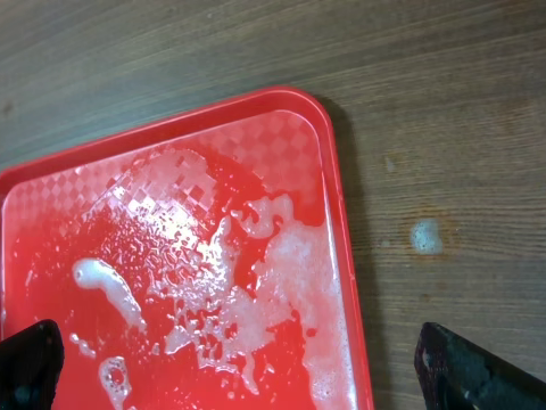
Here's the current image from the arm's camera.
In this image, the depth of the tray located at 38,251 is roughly 14.9 inches.
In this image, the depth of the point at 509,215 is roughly 9.7 inches.
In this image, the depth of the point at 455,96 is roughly 10.5 inches.
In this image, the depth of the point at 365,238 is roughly 10.8 inches.
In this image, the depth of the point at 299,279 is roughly 11.2 inches.
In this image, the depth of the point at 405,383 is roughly 10.1 inches.
